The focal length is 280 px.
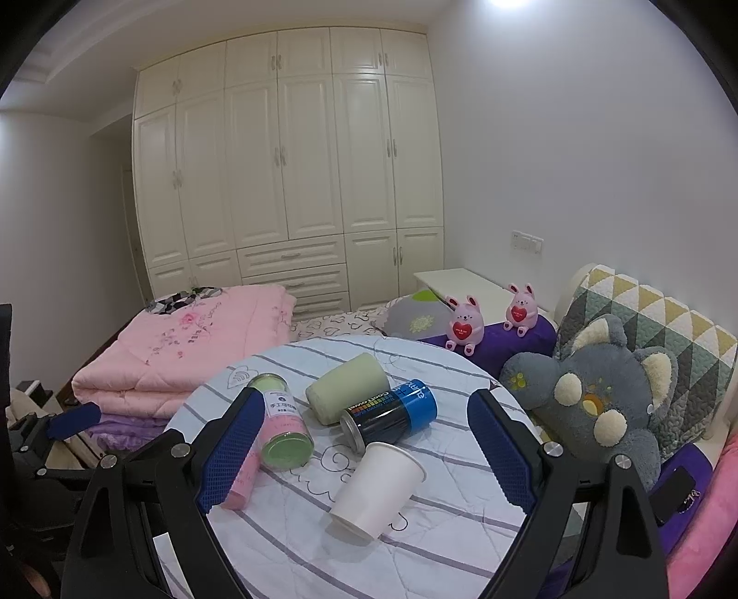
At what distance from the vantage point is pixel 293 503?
26.0cm

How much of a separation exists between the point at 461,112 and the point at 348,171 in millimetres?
911

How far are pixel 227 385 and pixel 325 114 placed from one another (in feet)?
6.391

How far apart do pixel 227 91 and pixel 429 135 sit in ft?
5.132

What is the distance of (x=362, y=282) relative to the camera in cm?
218.5

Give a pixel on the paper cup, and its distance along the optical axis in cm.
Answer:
(378, 488), 22.6 cm

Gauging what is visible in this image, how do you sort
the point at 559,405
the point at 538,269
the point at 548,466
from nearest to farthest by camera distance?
the point at 548,466, the point at 559,405, the point at 538,269

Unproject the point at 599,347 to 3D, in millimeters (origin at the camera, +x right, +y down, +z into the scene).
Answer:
(647, 86, 581)

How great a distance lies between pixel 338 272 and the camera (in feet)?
6.941

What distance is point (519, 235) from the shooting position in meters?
1.291

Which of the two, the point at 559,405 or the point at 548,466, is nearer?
the point at 548,466

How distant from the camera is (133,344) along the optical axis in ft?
3.076

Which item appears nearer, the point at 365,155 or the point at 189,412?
the point at 189,412

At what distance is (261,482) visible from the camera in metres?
0.285

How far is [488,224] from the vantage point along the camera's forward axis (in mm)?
1545

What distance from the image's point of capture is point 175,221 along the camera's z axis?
1689 millimetres

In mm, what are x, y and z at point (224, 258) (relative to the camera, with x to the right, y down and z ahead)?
(-1034, -427, 1886)

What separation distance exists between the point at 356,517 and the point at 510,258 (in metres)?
1.532

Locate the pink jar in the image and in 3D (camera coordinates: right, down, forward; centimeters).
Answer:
(281,428), at (-9.5, 12.8, 29.7)

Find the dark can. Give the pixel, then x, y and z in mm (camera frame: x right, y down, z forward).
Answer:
(390,412), at (30, 114, 322)
